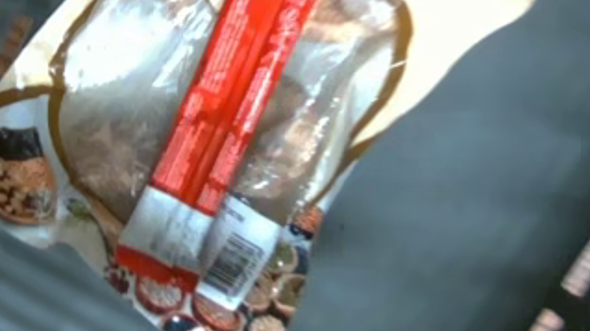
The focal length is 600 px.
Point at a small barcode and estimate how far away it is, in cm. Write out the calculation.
Location: (237, 261)
Edge pixels: (221, 290), (249, 243)
Apparent size = √((249 − 221)² + (290 − 243)²) = 55 px
Physical size ≈ 2.2 cm
Depth = focal length × physical size ÷ apparent size = 600 × 2.2 ÷ 55 = 24.0 cm
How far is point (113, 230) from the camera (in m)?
0.227
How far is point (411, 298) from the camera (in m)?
0.258
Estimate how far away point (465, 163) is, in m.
0.247
